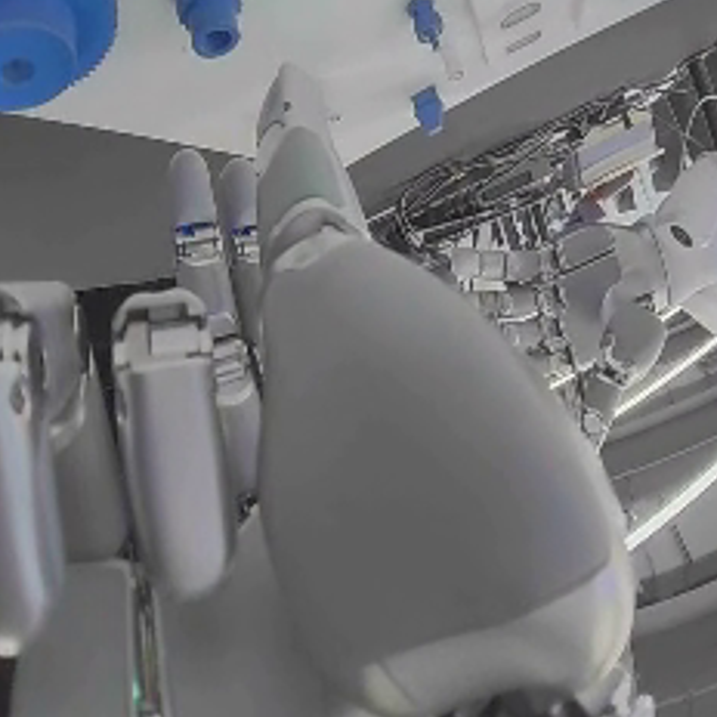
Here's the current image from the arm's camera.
how far past the surface at (54, 1) is the surface at (644, 653), depth-wise
I need it in cm. Leave out the unit. -> 233.6
the depth at the blue toothed gear wheel located at (10, 4) in cm? Leave out the unit. -> 6.6
How far is the surface at (678, 598) from me, looking through this camera in cm? Leave out the unit. -> 246.4
Tell me how far into the scene the surface at (23, 91) sits, measured from the camera. I need it in cm. Leave out the unit. -> 9.0
